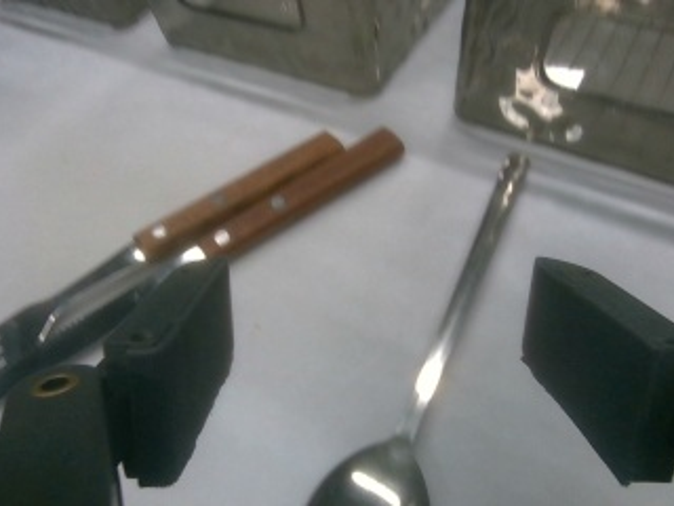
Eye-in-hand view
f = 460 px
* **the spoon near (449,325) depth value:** 0.16 meters.
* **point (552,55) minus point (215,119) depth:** -0.08 meters.
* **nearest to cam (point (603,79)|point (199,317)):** Point (199,317).
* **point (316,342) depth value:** 0.17 meters.
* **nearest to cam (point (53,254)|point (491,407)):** Point (491,407).
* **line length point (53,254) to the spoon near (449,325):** 0.18 meters.
